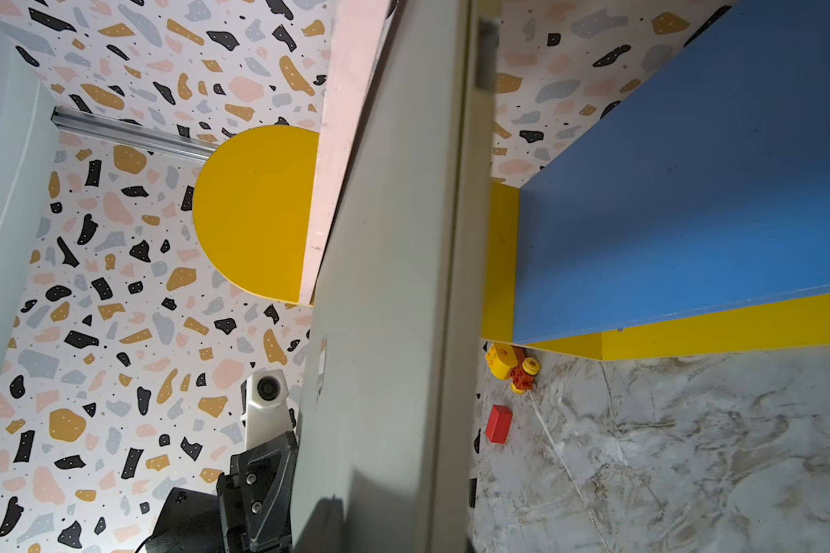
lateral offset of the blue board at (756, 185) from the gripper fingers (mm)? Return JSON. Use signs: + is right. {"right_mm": 227}
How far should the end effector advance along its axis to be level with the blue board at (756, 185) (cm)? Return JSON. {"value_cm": 18.2}
